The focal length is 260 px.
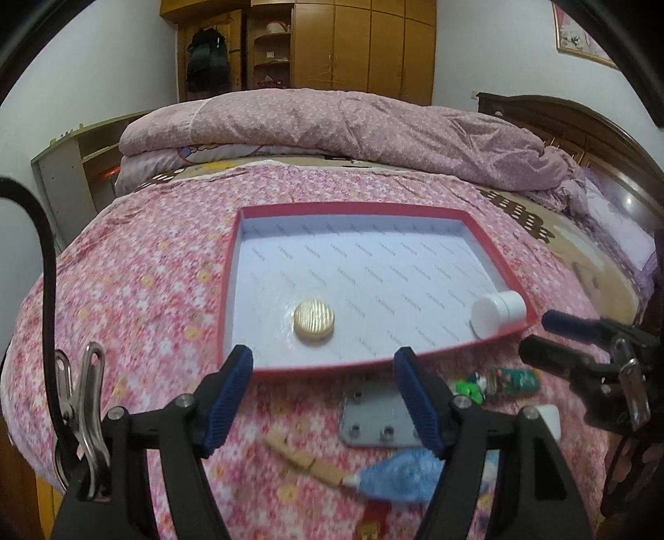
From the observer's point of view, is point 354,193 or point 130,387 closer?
point 130,387

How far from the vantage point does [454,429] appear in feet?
0.205

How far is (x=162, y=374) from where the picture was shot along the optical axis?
0.158 m

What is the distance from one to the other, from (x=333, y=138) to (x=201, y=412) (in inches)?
27.45

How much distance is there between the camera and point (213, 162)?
24.17 inches

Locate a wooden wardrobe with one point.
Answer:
[365, 42]

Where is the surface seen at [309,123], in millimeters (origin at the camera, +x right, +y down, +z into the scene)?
(-32, -429, 588)

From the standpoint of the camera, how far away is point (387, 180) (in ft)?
1.556

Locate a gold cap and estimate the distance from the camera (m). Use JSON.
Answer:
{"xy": [313, 321], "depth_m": 0.187}

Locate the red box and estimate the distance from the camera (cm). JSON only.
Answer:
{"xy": [353, 210], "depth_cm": 27.1}

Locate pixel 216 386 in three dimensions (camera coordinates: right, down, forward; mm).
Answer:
(-38, 38, 82)

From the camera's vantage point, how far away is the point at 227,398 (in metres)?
0.082

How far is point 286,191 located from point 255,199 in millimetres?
53

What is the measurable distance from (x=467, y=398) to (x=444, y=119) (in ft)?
2.763

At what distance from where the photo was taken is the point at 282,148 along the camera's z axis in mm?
629

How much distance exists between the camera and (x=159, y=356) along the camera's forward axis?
0.166 metres

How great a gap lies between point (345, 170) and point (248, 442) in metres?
0.508

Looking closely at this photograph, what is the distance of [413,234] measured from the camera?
0.288 meters

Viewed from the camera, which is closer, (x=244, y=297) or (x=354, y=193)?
(x=244, y=297)

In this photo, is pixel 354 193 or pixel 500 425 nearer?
pixel 500 425
